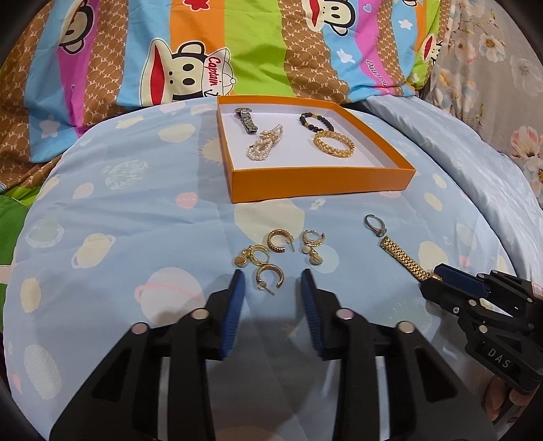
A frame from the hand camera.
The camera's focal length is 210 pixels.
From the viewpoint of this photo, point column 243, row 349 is 98 mm away.
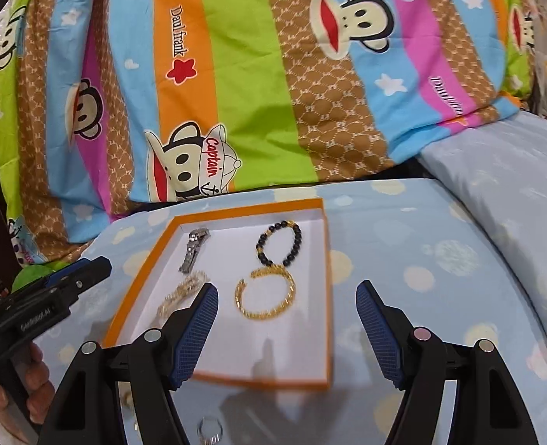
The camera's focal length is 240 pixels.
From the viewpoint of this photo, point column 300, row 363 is 160 mm away.
